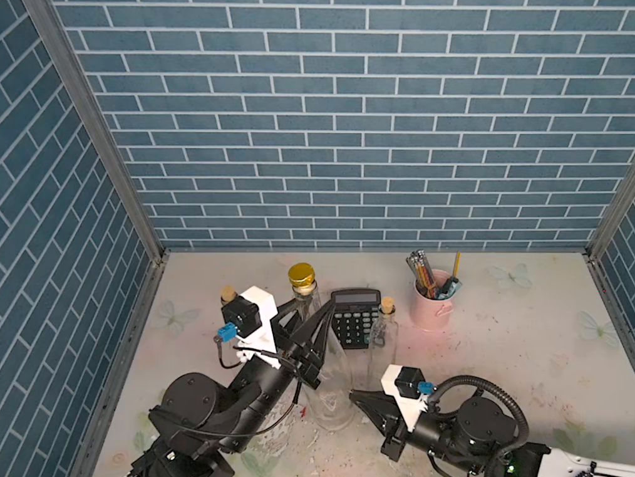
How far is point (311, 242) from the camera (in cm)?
126.2
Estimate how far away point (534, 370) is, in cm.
101.4
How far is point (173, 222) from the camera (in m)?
1.204
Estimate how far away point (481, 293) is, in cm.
115.1
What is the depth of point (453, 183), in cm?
110.4
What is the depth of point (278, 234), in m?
1.240
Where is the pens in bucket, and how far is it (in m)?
(417, 261), 0.970 m
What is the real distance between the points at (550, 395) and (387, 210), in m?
0.577
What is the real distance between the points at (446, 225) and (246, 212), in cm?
52.1
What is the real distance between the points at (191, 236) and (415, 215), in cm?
60.3
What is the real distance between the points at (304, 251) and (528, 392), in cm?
67.3
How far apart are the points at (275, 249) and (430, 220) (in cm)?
43.2
